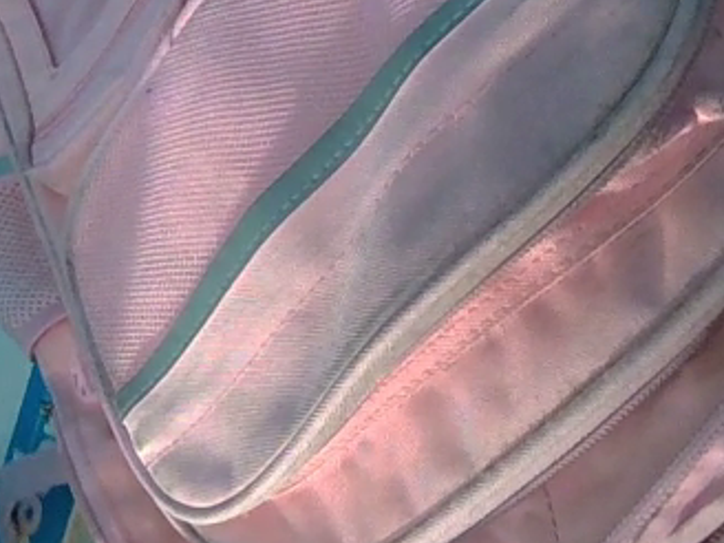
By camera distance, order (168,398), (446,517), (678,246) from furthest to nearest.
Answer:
(168,398), (446,517), (678,246)

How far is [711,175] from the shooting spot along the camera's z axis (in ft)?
0.556

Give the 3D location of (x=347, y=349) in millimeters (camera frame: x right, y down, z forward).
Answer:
(-3, 17, 187)

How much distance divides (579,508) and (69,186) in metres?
0.224

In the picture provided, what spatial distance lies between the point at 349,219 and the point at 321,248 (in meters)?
0.012

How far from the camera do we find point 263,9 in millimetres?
250

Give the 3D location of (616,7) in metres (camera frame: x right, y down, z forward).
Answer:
(0.048, -0.050, 0.163)

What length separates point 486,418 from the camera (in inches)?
7.48

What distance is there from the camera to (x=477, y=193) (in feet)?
0.564

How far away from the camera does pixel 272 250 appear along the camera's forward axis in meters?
0.217

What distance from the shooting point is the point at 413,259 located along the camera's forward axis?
178 millimetres

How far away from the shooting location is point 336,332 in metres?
0.195

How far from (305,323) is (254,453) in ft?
0.120

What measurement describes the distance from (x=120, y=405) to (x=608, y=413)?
6.10 inches

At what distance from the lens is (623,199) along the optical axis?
174 millimetres

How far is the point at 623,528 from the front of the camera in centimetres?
16.0

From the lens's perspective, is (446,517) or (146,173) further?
(146,173)

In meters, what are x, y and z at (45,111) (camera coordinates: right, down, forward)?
(-0.127, -0.064, 0.352)

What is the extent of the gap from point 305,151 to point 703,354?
0.346 ft

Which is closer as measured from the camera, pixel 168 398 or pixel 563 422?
pixel 563 422

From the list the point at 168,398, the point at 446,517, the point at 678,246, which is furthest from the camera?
the point at 168,398

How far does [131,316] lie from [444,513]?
0.125m

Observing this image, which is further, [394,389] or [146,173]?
[146,173]
